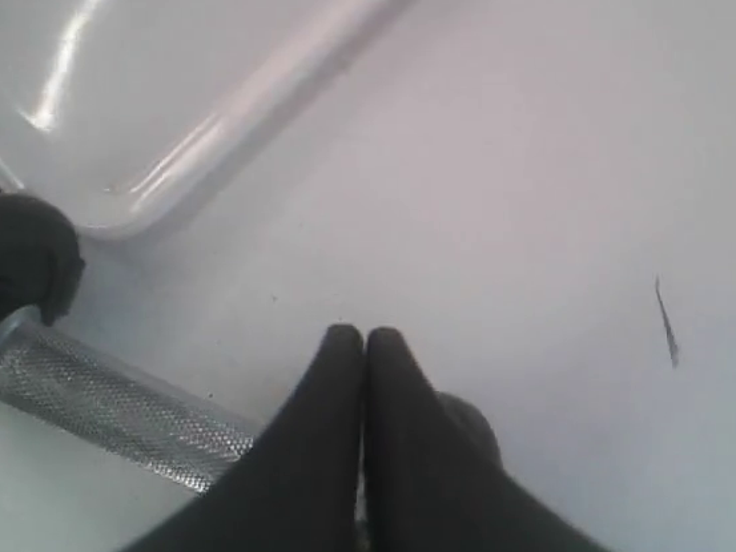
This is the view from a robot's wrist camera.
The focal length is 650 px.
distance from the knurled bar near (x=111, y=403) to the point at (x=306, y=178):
4.2in
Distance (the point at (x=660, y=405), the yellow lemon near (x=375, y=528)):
not in view
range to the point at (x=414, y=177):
10.1in
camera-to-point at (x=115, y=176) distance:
10.1in
